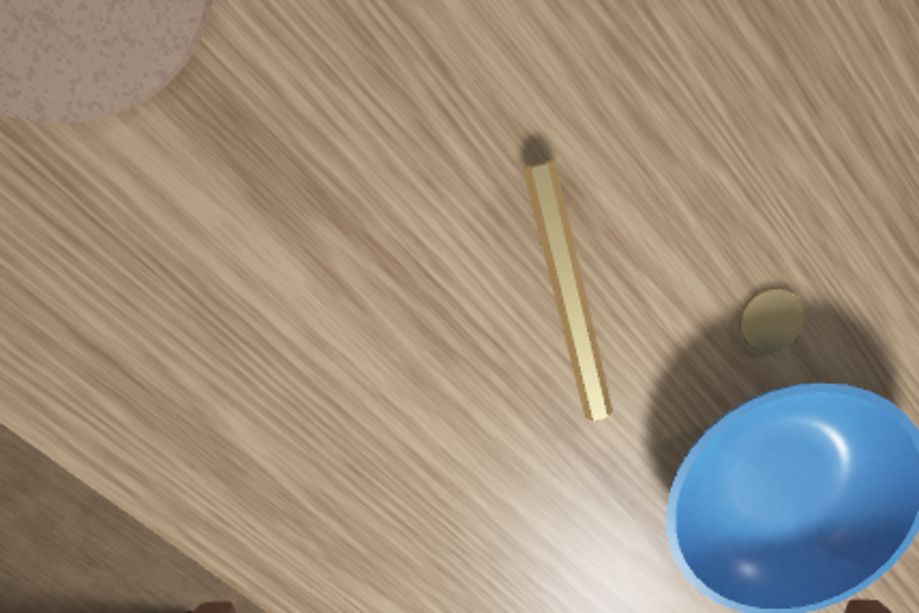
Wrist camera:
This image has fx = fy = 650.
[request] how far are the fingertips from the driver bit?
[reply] approximately 11.7 centimetres
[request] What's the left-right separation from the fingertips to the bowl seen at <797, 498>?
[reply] 9.1 centimetres right
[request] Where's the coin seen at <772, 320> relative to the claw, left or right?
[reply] right
